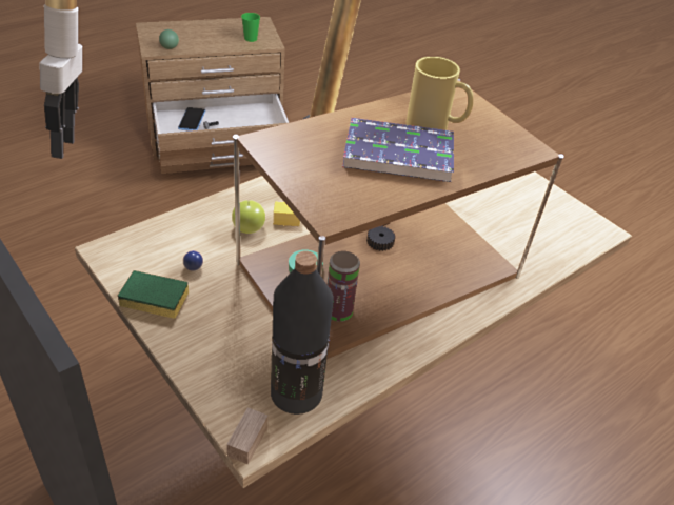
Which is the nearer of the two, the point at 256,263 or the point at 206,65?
the point at 256,263

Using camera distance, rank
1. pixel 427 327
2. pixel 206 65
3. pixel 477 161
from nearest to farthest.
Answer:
pixel 477 161, pixel 427 327, pixel 206 65

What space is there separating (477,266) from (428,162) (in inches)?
13.92

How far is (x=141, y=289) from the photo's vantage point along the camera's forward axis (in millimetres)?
1283

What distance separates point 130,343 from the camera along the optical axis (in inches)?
84.32

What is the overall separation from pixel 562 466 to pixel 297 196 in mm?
1299

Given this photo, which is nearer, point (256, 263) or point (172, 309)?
point (172, 309)

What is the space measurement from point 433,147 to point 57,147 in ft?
2.117

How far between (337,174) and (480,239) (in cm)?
47.1

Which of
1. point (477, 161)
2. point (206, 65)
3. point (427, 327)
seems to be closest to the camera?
point (477, 161)

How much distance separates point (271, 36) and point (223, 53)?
22.8cm

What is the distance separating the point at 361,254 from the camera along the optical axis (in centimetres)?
142.0

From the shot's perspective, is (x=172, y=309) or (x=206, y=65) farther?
(x=206, y=65)

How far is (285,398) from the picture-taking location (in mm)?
1124

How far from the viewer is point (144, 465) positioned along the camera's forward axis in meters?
1.850

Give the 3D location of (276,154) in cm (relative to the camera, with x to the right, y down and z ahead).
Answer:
(-10.0, -16.3, 116.4)

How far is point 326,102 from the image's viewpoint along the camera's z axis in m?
1.428

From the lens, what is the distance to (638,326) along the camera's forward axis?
7.776ft

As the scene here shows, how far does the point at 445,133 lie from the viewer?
3.986ft

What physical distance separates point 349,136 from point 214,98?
5.666 feet

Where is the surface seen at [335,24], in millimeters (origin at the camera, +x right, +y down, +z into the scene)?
(-3, -433, 1332)

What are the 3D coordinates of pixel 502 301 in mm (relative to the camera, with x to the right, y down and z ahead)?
(325, 96, 1378)

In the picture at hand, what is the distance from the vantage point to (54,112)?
1.151 m
